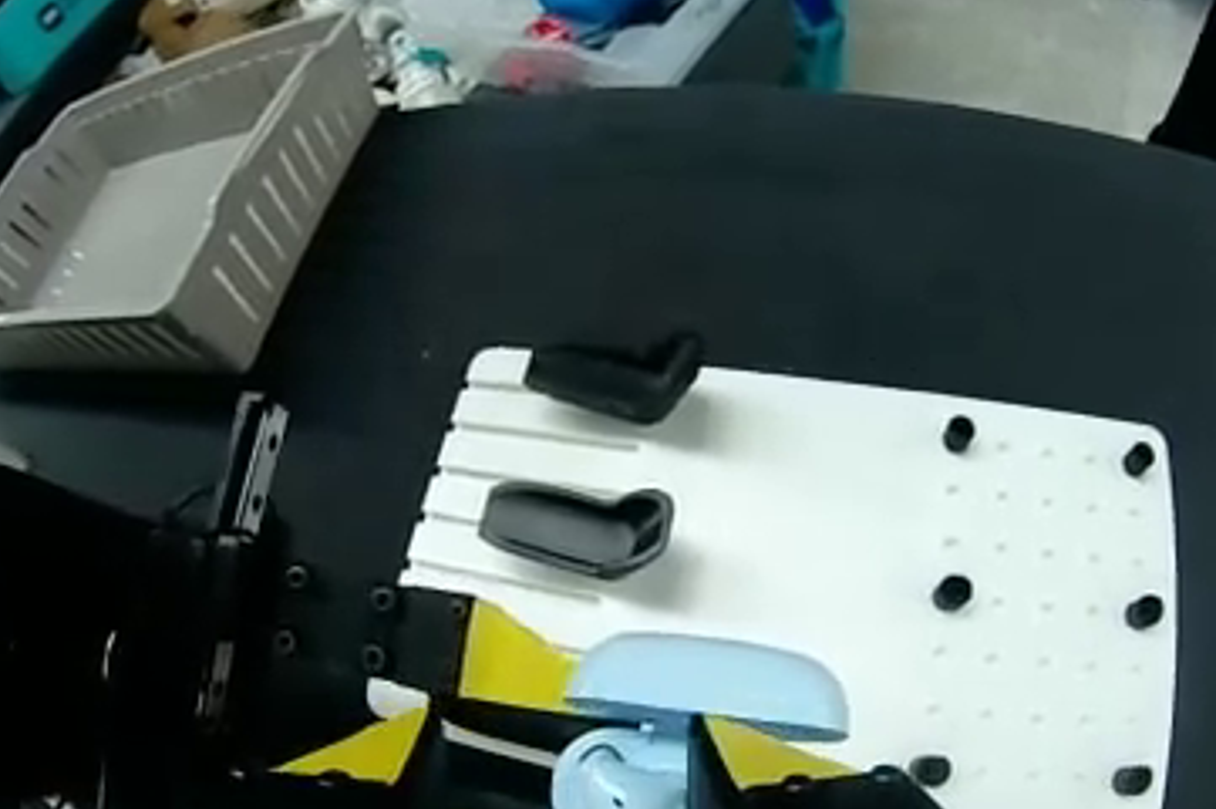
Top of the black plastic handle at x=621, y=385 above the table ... 4.2 centimetres
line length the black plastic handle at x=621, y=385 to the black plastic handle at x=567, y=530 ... 5.8 centimetres
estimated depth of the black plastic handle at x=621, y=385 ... 25.4 centimetres
